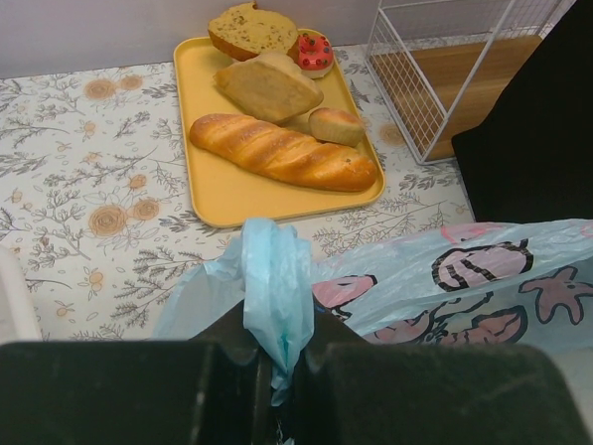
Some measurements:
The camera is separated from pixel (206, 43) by 22 in.
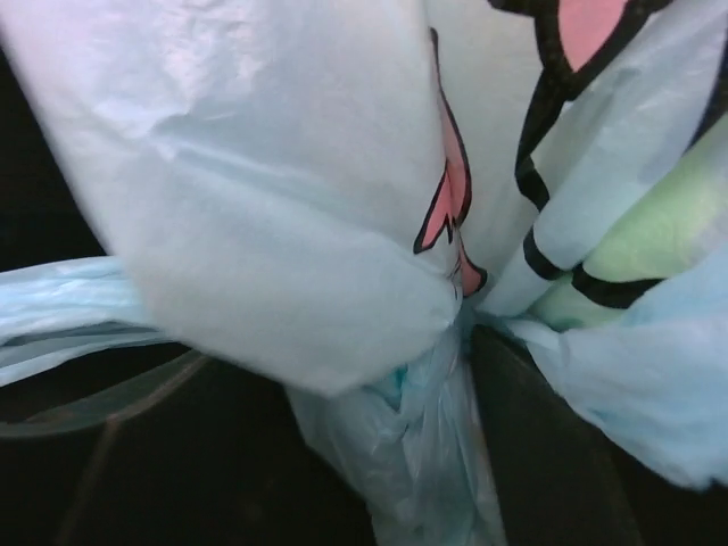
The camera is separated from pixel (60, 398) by 5 in.
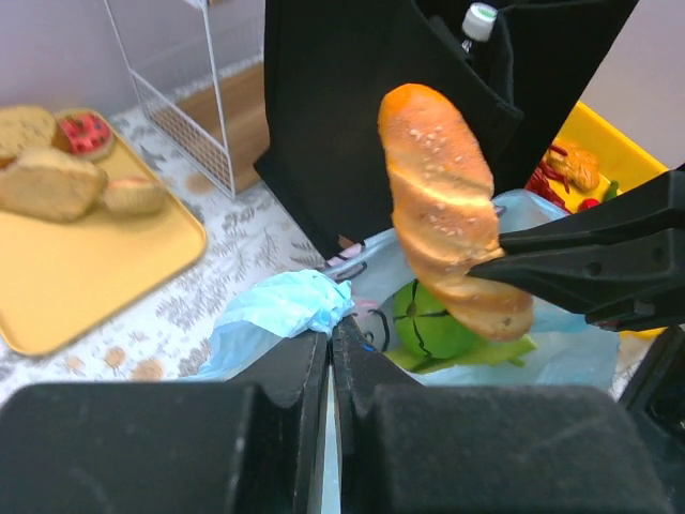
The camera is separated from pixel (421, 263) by 11 in.
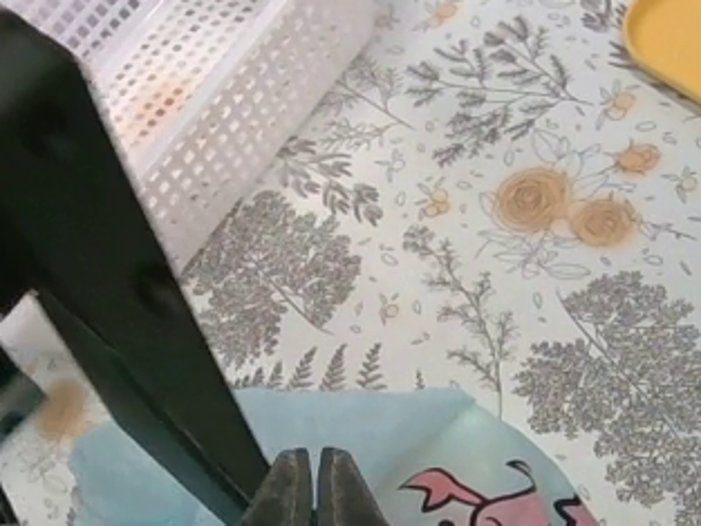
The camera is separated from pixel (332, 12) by 20 in.
